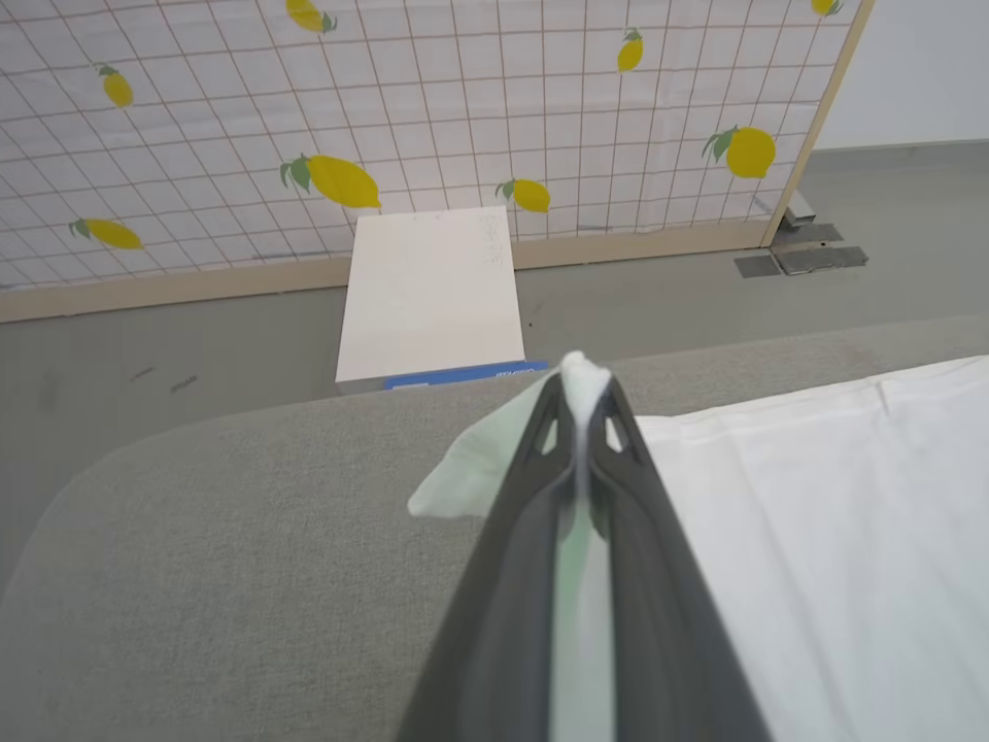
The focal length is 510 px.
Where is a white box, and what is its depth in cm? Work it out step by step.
Pixel: (430, 294)
Edge pixels: (346, 300), (514, 280)
Size in the image = sqrt((514 - 346)**2 + (300 - 280)**2) = 169 px
Physical size ~ 22.4 cm
Depth = focal length * physical size / size in the image = 510 * 22.4 / 169 = 67.6 cm
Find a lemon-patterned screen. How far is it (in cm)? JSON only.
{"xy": [369, 125], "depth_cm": 63.7}
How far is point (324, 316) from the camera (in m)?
0.82
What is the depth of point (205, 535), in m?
0.28
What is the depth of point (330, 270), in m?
0.82
